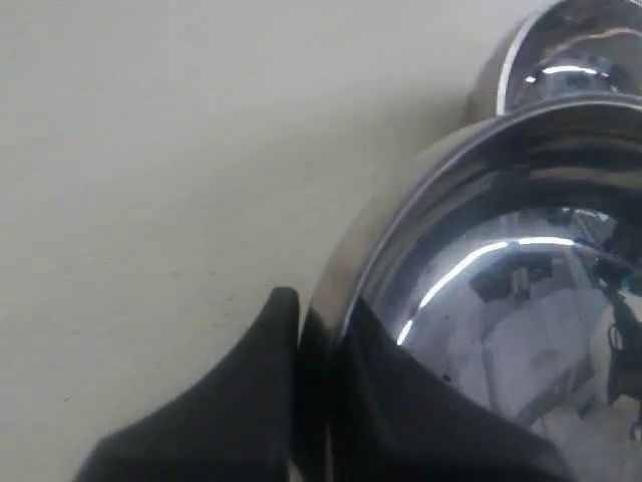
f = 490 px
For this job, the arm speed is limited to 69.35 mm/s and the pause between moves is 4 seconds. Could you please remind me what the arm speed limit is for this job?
The arm speed is limited to 69.35 mm/s.
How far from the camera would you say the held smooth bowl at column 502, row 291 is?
16.1 cm.
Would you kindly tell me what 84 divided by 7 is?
84 divided by 7 is 12.
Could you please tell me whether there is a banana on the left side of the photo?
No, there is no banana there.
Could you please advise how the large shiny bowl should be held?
Gently but firmly by its rim.
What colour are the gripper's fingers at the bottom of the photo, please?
The gripper's fingers are black.
